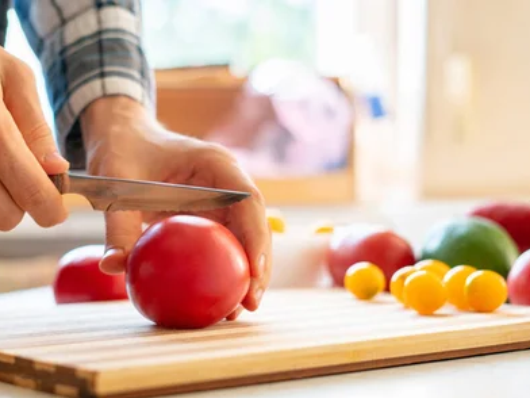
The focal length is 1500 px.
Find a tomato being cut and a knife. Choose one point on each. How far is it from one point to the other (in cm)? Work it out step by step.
Tomato being cut: at (187, 272), depth ~ 95.7 cm
Knife: at (143, 194), depth ~ 97.1 cm
Offset across the image ~ 5.8 cm
Depth offset = 97.1 - 95.7 = 1.4 cm
Distance = sqrt(offset across the image**2 + depth offset**2) = sqrt(5.8**2 + 1.4**2) = 6.0 cm
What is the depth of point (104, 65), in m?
1.14
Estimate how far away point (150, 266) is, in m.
0.96
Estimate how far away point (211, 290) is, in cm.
95.3
